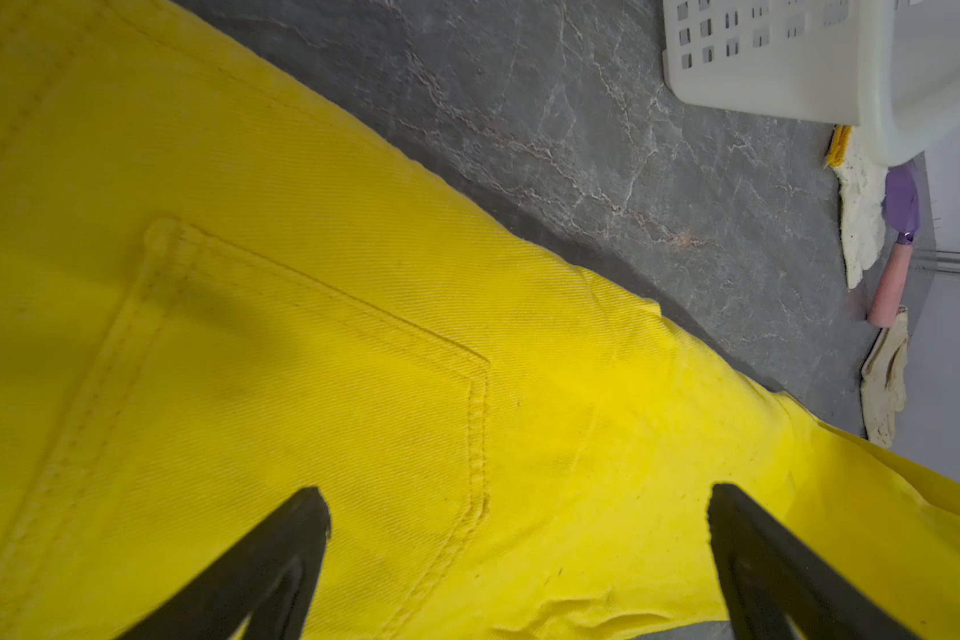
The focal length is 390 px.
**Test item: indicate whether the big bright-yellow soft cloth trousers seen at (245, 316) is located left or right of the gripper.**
Pretty sure it's left.

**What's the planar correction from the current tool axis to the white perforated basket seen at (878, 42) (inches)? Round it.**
Move the gripper 5 in to the right and 4 in up.

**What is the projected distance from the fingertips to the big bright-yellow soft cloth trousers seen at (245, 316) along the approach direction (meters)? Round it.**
Approx. 0.04 m.

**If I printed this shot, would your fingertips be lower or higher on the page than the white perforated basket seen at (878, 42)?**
The fingertips are lower in the shot.

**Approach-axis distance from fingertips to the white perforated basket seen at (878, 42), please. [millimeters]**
79 mm along the approach axis.

